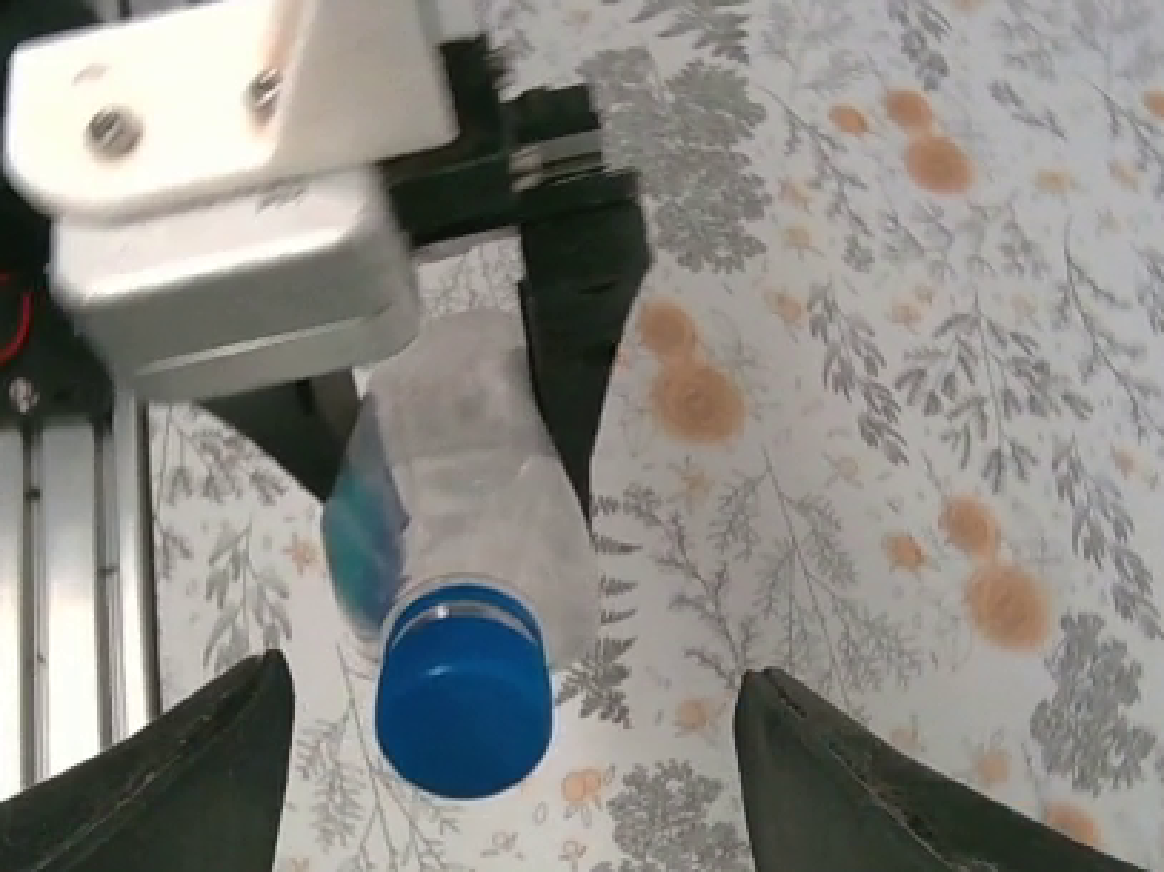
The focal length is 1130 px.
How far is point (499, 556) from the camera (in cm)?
21.4
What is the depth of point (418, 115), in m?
0.129
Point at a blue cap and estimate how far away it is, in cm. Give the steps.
Pixel: (467, 684)
Edge pixels: (463, 587), (463, 796)
Apparent size = 796 - 587 = 209 px
Physical size: about 3.6 cm
Distance = focal length * physical size / apparent size = 1130 * 3.6 / 209 = 19.5 cm
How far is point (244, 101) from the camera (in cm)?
13.5
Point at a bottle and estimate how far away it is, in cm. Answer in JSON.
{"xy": [459, 556], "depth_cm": 21.3}
